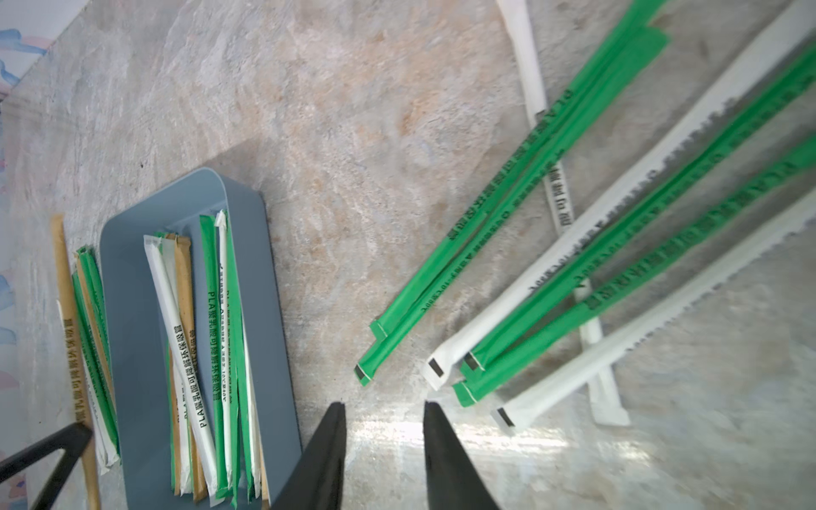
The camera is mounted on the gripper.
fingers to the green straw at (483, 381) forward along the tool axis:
5.1 centimeters
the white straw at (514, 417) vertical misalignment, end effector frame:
5.5 centimeters down
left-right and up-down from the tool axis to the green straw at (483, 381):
5.0 centimeters to the right and 4.2 centimeters down
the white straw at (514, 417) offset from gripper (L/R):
6.6 centimeters to the right
